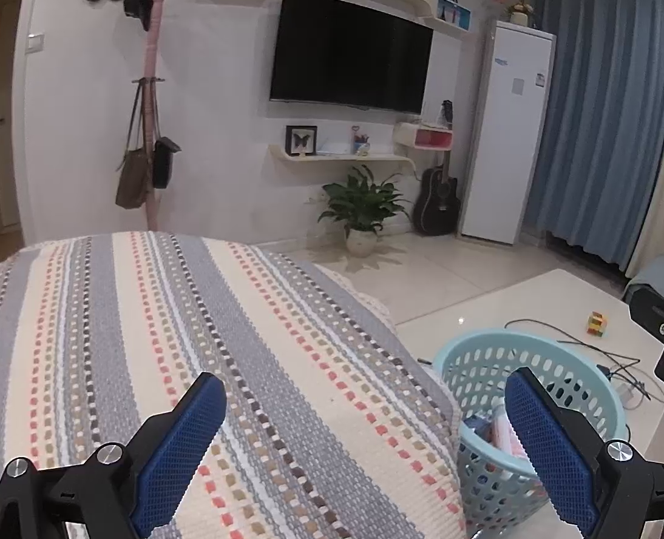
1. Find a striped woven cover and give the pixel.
<124, 358>
